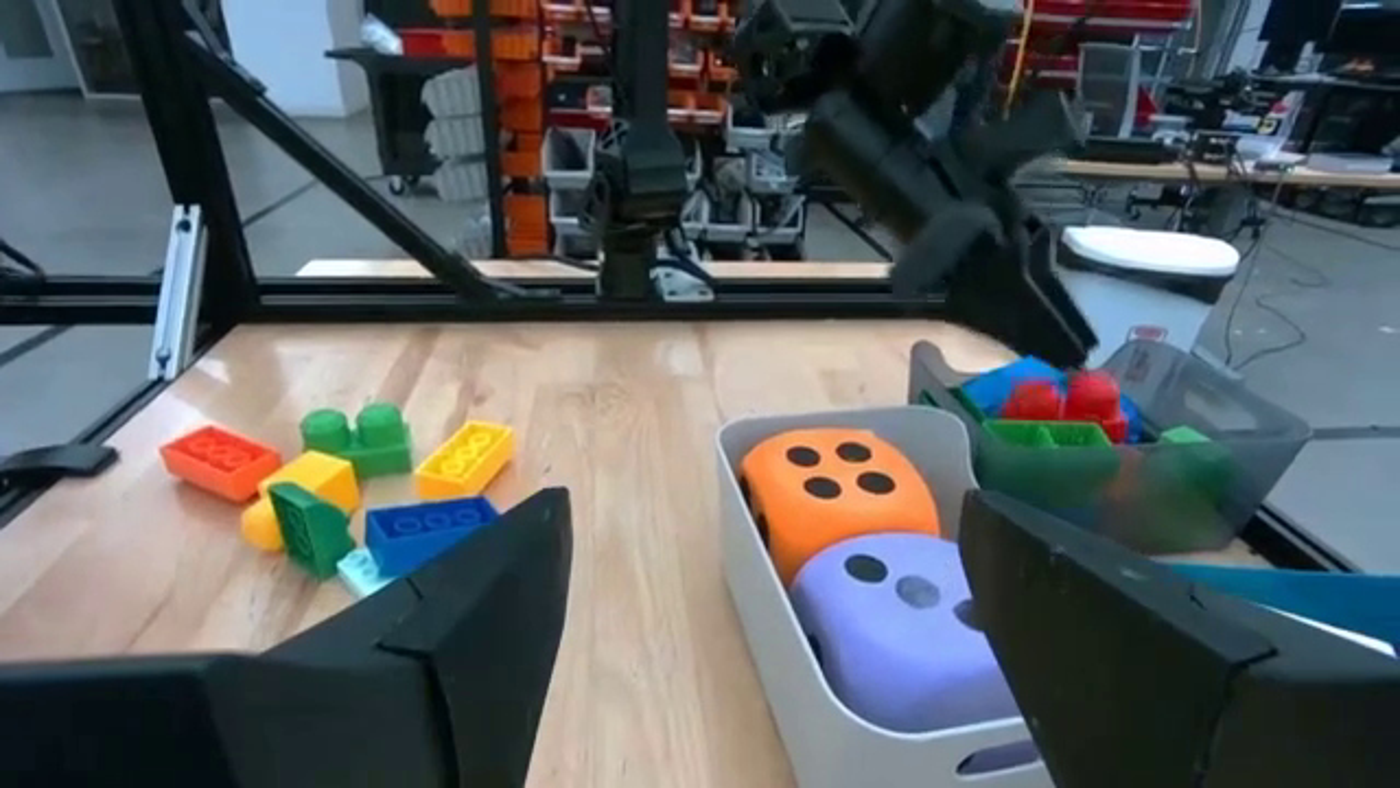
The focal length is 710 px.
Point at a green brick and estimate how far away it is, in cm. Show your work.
Position in the image: (313, 524)
Edge pixels: (272, 504), (344, 554)
Apparent size = √((344 − 272)² + (554 − 504)²) = 88 px
True size ≈ 4.3 cm
Depth = focal length × true size ÷ apparent size = 710 × 4.3 ÷ 88 = 34.7 cm
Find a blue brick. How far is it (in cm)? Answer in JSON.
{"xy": [410, 532], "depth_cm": 36.7}
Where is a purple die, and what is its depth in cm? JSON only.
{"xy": [882, 598], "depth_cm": 25.8}
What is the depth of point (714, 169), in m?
2.325
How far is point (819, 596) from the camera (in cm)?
26.5
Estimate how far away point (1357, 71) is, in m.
4.650
